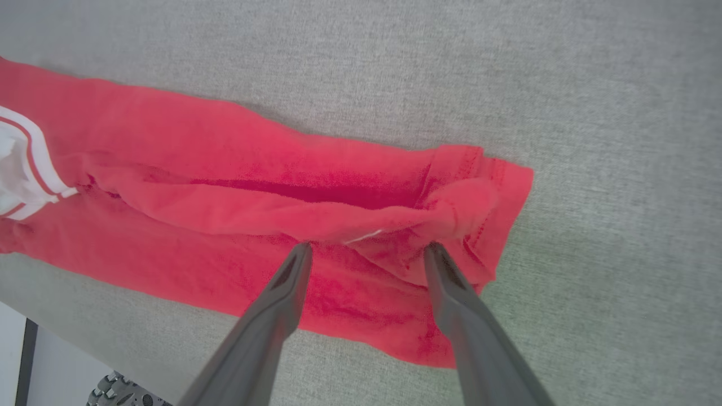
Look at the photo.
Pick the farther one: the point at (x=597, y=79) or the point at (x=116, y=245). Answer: The point at (x=116, y=245)
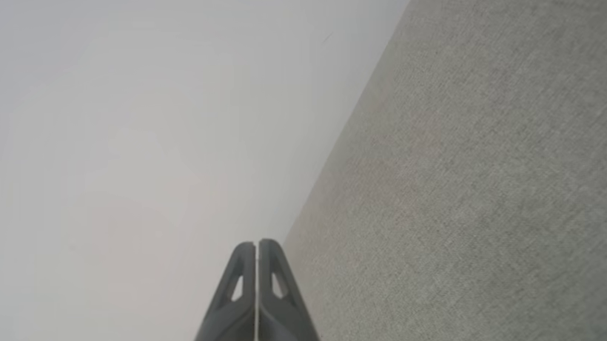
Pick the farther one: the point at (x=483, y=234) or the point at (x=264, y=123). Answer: The point at (x=264, y=123)
